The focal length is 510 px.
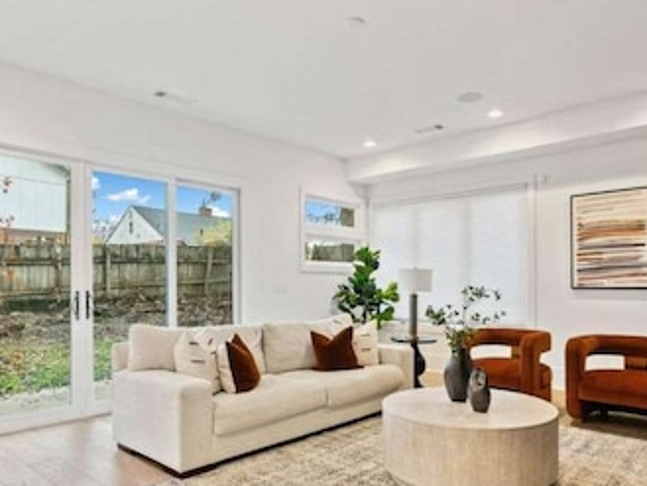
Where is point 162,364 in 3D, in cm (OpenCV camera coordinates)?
(-111, 87, 373)

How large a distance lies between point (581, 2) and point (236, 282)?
13.9 feet

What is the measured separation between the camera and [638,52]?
142 inches

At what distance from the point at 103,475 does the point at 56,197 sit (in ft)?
8.28

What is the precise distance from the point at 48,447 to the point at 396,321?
14.4 feet

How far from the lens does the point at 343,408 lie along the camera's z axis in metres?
3.94

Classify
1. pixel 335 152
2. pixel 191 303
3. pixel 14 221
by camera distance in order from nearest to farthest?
pixel 14 221 < pixel 191 303 < pixel 335 152

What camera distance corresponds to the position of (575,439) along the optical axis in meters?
3.44

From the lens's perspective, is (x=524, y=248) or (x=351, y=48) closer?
(x=351, y=48)

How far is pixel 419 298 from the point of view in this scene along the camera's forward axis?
665 cm

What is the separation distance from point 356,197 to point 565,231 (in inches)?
114

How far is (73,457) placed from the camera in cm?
355

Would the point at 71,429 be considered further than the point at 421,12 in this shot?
Yes

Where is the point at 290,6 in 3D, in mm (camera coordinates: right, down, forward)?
(-184, -1449, 3293)

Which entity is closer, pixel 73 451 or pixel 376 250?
pixel 73 451

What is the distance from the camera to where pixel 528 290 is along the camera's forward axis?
5.50 metres

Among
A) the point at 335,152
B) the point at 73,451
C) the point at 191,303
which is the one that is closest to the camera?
the point at 73,451

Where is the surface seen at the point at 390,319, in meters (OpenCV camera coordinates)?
(0.90, 1.02, 6.62)

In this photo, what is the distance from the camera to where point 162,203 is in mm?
5362

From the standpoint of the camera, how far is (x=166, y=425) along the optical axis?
3.18m

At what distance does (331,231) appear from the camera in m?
6.92

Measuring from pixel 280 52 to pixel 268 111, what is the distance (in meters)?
1.33

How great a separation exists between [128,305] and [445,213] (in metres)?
3.78
